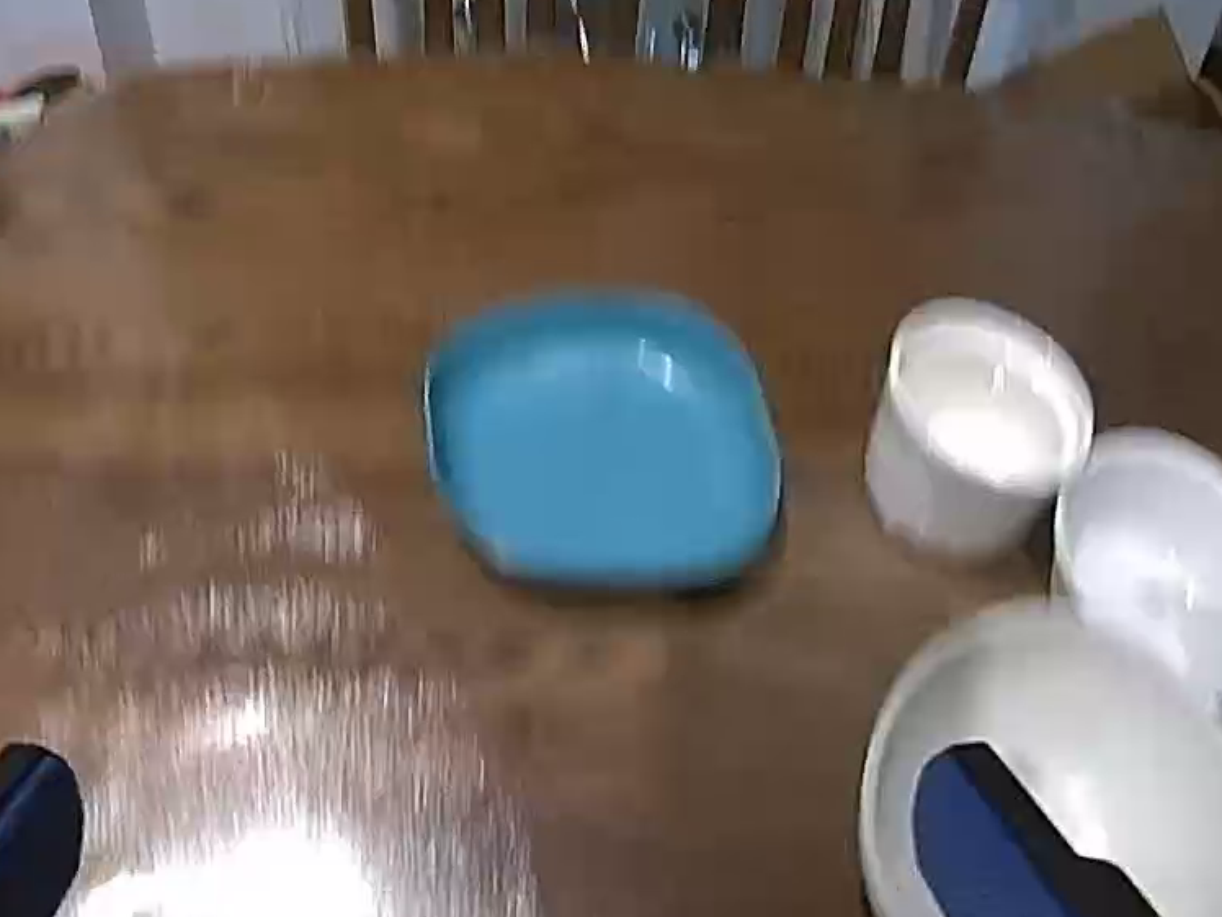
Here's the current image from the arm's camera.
(1) Would the teal dish at <600, 437> make it through a 7.9 inches-wide passage?
Solution: yes
(2) Tell me how far into the scene the large white bowl at <1136, 769> sits, measured from the camera. Report lengths in inches.
Solution: 10.5 inches
(3) How far is the small white bowl at <981, 429> from where the picture was taken, in inches?
Solution: 13.5 inches
(4) What is the Euclidean distance between the large white bowl at <1136, 769> and the small white bowl at <981, 429>, in inches?
Solution: 5.4 inches
